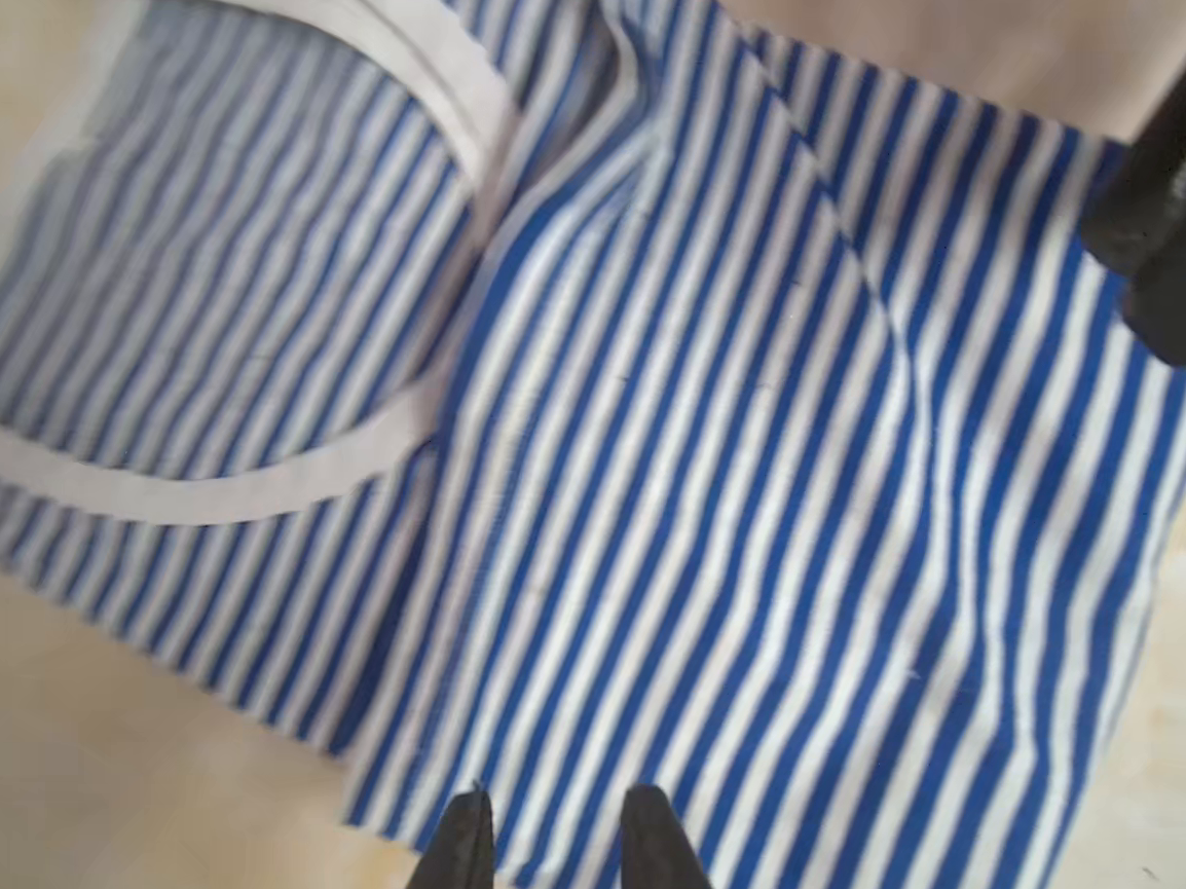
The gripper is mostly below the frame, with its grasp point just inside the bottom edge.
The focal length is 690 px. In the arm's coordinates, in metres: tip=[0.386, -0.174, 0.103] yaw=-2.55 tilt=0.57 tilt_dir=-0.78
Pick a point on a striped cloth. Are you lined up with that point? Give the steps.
Striped cloth: pixel (747, 550)
Where the gripper would land: (584, 692)
Error right in the image ≈ 0.042 m
Error up in the image ≈ 0.034 m
Image right, in the arm's axes = (cos(yaw), sin(yaw)) = (cos(-2.55), sin(-2.55)) = (-0.830, -0.558)
Image up, in the arm's axes = (-sin(yaw), cos(yaw)) = (0.558, -0.830)
Move = error right × image right + error up × image up = 0.042 × (-0.830, -0.558) + 0.034 × (0.558, -0.830) = (-0.016, -0.052) m
New position = tip + move = (0.386, -0.174) + (-0.016, -0.052) = (0.370, -0.226) m
Length of the move = √((-0.016)² + (-0.052)²) = 0.054 m
Lined up (within 0.02 m)? 0.054 ≥ 0.02, so no
